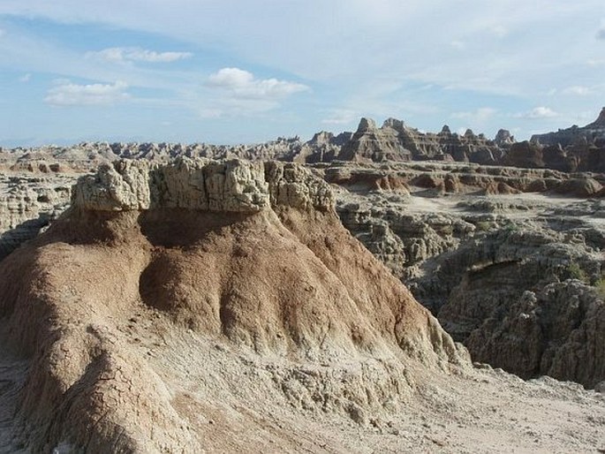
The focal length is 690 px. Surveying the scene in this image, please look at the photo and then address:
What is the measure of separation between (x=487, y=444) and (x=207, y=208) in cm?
988

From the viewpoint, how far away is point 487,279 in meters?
38.8

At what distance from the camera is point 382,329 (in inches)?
826

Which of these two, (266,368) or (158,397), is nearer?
(158,397)

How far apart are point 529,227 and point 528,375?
21.5 meters

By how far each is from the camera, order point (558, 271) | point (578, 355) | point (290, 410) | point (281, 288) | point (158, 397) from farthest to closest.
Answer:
point (558, 271) > point (578, 355) > point (281, 288) > point (290, 410) > point (158, 397)

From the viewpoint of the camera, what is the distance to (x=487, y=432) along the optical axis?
17922 millimetres

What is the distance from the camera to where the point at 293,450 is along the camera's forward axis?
13422mm

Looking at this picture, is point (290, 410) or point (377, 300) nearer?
point (290, 410)

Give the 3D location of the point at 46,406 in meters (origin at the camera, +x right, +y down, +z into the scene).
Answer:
(-4.29, 3.01, 11.53)

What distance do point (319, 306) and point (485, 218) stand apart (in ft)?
144

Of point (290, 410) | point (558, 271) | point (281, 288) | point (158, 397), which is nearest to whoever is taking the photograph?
point (158, 397)

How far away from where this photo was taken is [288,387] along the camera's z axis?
16.0m

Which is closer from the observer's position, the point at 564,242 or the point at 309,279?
the point at 309,279

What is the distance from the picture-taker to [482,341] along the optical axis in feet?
102

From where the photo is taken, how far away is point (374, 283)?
22.1m

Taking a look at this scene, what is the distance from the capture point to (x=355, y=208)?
50250mm

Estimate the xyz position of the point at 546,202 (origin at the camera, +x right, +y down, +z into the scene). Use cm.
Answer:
(2685, -268, 7588)

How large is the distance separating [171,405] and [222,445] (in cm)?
116

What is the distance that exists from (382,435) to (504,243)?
27.2 metres

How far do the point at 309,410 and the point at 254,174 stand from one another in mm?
7551

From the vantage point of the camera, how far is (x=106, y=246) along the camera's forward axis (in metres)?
18.4

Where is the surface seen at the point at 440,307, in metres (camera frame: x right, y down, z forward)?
(8.01, 4.70, 40.06)
